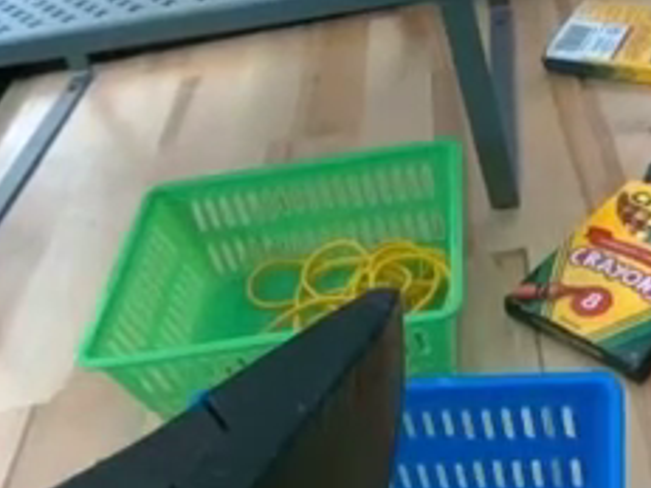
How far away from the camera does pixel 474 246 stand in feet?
1.459

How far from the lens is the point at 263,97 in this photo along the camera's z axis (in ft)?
2.006

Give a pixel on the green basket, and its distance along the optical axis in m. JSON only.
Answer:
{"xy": [271, 272], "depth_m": 0.465}

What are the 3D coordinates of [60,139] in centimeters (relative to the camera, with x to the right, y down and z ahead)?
(-16.9, -7.0, 64.0)

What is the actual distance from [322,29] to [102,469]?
2.022 feet

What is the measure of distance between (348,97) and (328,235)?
156mm

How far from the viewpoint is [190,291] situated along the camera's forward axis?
18.10 inches

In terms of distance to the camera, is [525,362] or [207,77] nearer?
[525,362]

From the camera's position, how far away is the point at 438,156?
0.420 meters

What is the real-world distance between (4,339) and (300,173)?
0.177m

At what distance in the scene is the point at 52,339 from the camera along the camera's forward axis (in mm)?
489

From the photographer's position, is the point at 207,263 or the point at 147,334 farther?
the point at 207,263

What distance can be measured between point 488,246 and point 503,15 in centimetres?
22.7

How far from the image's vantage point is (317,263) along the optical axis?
454mm

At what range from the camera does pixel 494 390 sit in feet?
1.008

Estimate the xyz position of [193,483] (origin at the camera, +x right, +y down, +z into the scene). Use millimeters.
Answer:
(-8, 16, 66)

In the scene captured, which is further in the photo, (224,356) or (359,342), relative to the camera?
(224,356)

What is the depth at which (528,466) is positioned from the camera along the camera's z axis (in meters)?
0.325
